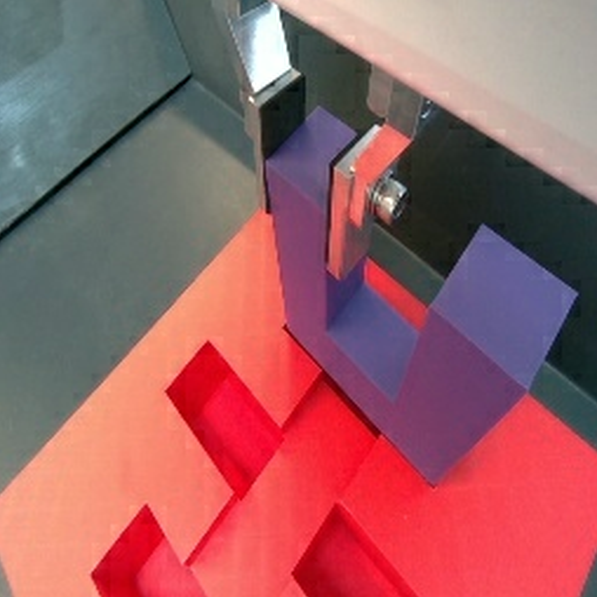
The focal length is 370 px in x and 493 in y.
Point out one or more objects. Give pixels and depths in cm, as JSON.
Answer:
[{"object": "block", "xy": [233, 433], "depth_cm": 24.4}]

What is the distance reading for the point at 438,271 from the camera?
11.42 inches

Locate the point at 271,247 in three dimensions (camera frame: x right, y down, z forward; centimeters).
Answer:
(-1.8, -2.6, 24.7)

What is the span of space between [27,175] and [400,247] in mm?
355

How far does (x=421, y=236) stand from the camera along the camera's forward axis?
0.29 metres

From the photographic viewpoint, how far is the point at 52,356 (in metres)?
0.29

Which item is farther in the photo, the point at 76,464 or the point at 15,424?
the point at 15,424

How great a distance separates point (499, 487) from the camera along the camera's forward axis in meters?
0.18

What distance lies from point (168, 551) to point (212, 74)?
0.34 meters

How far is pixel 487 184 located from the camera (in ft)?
0.80

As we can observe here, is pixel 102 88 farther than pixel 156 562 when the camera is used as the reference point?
Yes

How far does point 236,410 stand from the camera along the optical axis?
251 millimetres

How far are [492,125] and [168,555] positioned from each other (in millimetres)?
230

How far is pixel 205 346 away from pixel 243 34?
0.466 feet

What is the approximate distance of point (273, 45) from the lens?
12.7 cm

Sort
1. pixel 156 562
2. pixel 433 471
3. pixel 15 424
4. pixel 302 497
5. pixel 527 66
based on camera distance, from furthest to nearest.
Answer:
pixel 15 424
pixel 156 562
pixel 302 497
pixel 433 471
pixel 527 66

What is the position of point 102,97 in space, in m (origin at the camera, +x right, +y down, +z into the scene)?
(-0.206, -0.158, 0.377)

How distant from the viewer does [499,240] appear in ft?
0.38
